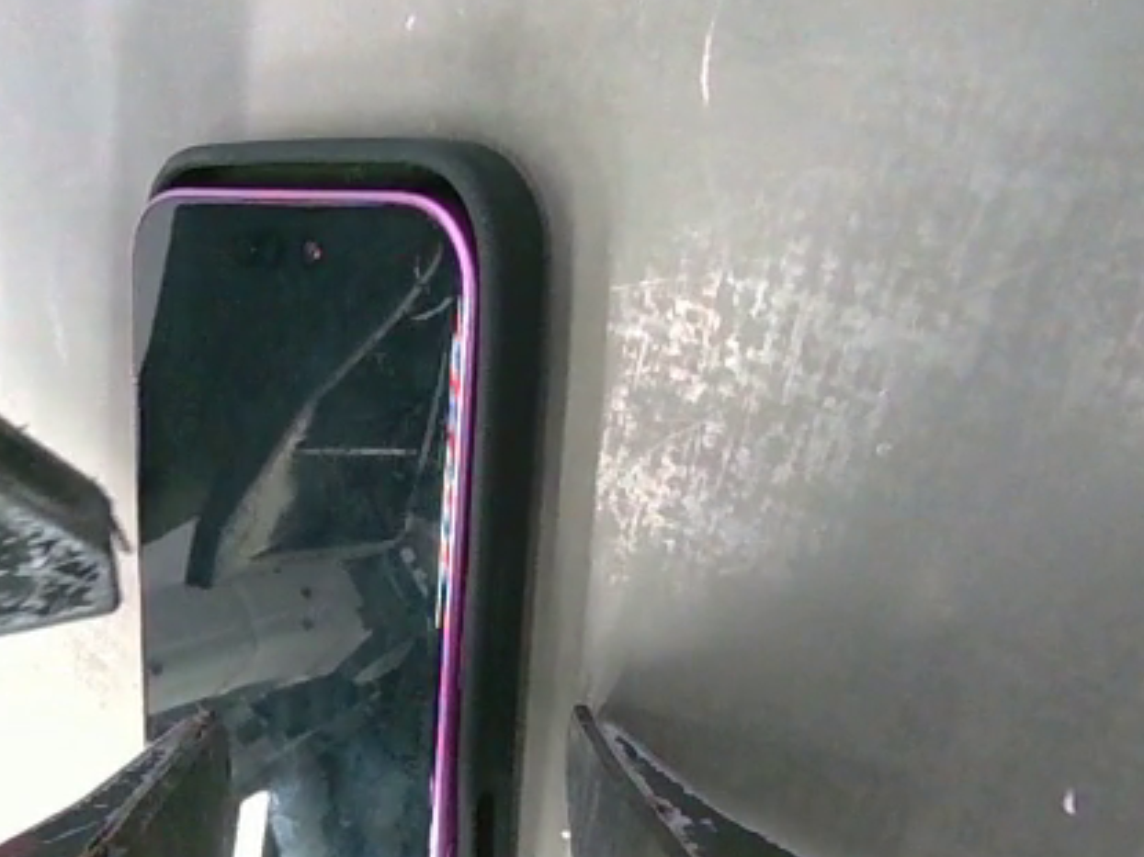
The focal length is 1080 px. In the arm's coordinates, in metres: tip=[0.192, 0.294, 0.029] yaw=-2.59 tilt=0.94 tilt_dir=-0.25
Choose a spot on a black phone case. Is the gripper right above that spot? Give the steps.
Black phone case: at (456, 172)
Spot straight below the gripper: (421, 731)
Error right in the image ≈ 0.004 m
Error up in the image ≈ 0.074 m
Image right, in the arm's axes = (cos(yaw), sin(yaw)) = (cos(-2.59), sin(-2.59)) = (-0.852, -0.524)
Image up, in the arm's axes = (-sin(yaw), cos(yaw)) = (0.524, -0.852)
Move = error right · image right + error up · image up = 0.004 · (-0.852, -0.524) + 0.074 · (0.524, -0.852) = (0.035, -0.065) m
Goal = tip + move = (0.192, 0.294) + (0.035, -0.065) = (0.227, 0.229) m
Length of the move = √(0.035² + (-0.065)²) = 0.074 m
Lined up (within 0.02 m)? 0.074 ≥ 0.02, so no
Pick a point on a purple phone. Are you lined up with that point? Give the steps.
Purple phone: at (301, 315)
Spot straight below the gripper: (421, 731)
Error right in the image ≈ -0.023 m
Error up in the image ≈ 0.056 m
Image right, in the arm's axes = (cos(yaw), sin(yaw)) = (cos(-2.59), sin(-2.59)) = (-0.852, -0.524)
Image up, in the arm's axes = (-sin(yaw), cos(yaw)) = (0.524, -0.852)
Move = error right · image right + error up · image up = -0.023 · (-0.852, -0.524) + 0.056 · (0.524, -0.852) = (0.049, -0.036) m
Goal = tip + move = (0.192, 0.294) + (0.049, -0.036) = (0.241, 0.258) m
Length of the move = √(0.049² + (-0.036)²) = 0.061 m
Lined up (within 0.02 m)? 0.061 ≥ 0.02, so no
